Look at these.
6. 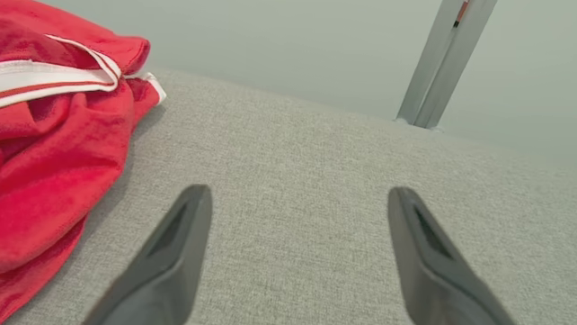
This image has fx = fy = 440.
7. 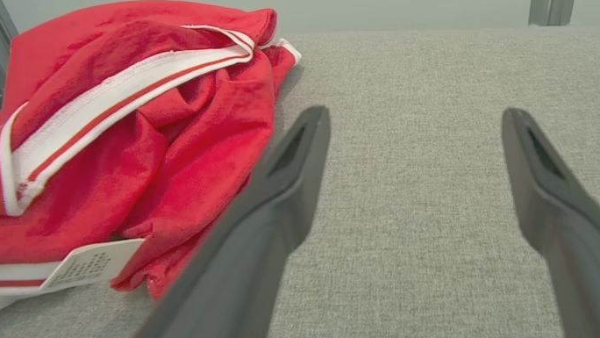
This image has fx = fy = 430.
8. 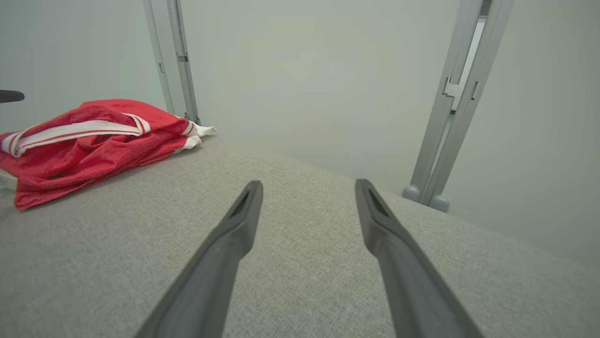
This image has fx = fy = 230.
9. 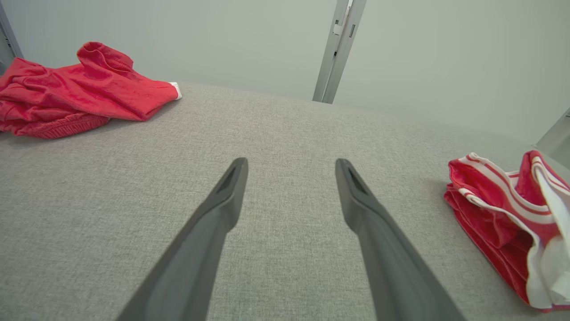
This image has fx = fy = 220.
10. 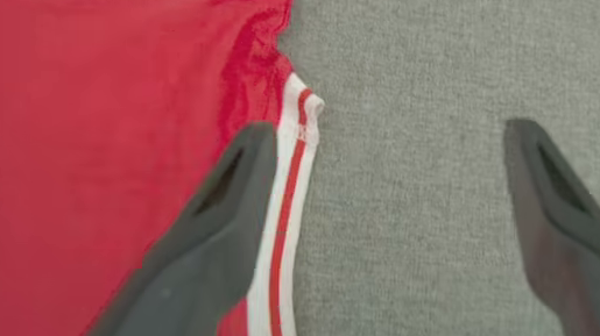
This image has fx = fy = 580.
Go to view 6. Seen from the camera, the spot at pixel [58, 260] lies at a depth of 21.6 cm.
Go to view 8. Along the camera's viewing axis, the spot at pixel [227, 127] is 100.8 cm out.
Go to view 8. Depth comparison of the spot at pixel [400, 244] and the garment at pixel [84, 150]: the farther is the garment at pixel [84, 150].
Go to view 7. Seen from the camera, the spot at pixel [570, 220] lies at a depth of 6.8 cm.
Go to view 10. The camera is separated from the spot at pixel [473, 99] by 22.4 cm.
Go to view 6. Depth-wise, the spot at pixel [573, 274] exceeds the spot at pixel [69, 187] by 5.9 cm.
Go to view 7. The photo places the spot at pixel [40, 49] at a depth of 29.6 cm.
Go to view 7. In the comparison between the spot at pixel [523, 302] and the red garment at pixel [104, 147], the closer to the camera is the spot at pixel [523, 302].
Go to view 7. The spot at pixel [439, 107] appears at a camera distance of 30.1 cm.
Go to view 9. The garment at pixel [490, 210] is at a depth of 20.0 cm.
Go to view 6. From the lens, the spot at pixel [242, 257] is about 25.1 cm away.
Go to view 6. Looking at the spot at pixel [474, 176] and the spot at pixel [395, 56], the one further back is the spot at pixel [395, 56].
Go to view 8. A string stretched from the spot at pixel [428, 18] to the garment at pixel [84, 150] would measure 64.1 cm.
